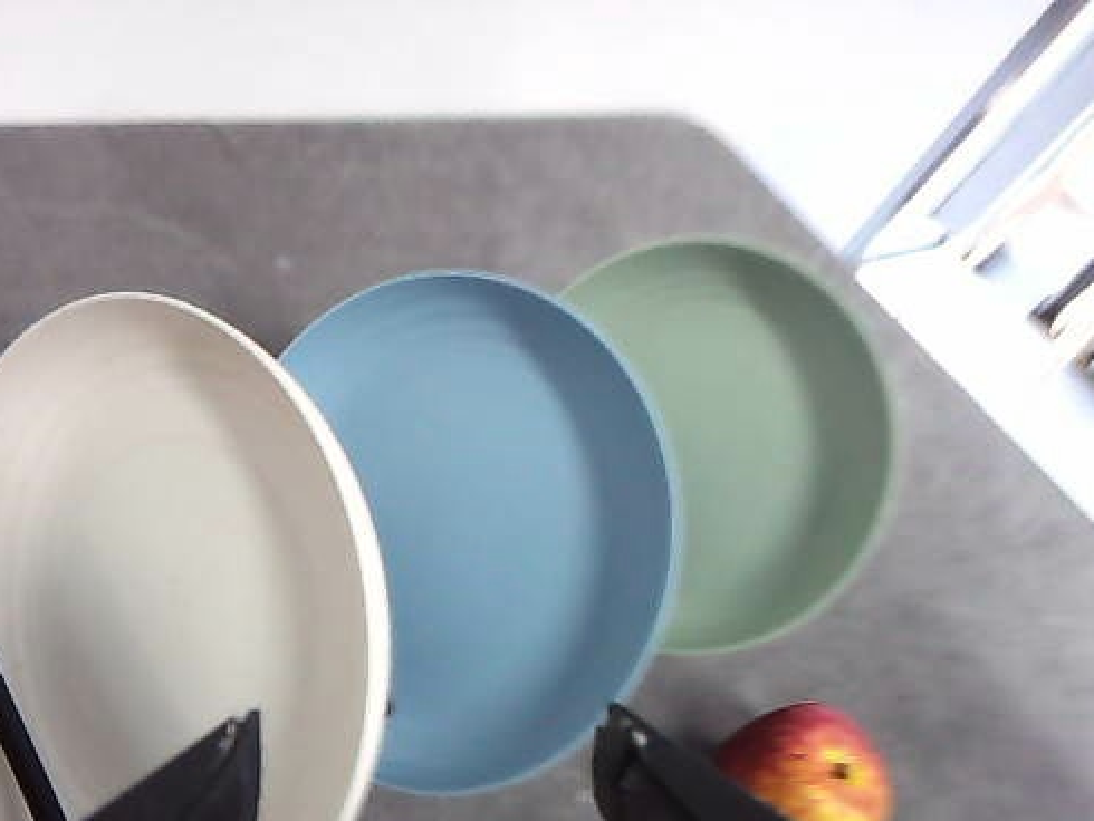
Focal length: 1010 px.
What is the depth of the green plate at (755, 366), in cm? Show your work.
Physical size: about 18.0 cm
Opposite edges: (697, 240), (803, 618)
Apparent size = sqrt((803 - 697)^2 + (618 - 240)^2) = 393 px
Depth = focal length * physical size / apparent size = 1010 * 18.0 / 393 = 46.3 cm
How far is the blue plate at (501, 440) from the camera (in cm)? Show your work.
Physical size: about 18.6 cm
Opposite edges: (445, 273), (554, 758)
Apparent size = sqrt((554 - 445)^2 + (758 - 273)^2) = 497 px
Depth = focal length * physical size / apparent size = 1010 * 18.6 / 497 = 37.8 cm
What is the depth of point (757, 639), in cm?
45.8
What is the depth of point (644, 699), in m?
0.52
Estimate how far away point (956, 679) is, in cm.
63.2
